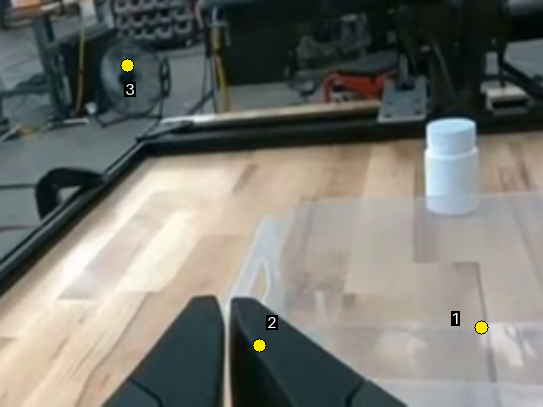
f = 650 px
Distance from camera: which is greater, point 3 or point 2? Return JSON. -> {"answer": "point 3"}
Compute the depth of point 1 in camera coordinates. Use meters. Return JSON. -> {"answer_m": 0.35}
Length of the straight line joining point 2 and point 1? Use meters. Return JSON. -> {"answer_m": 0.29}
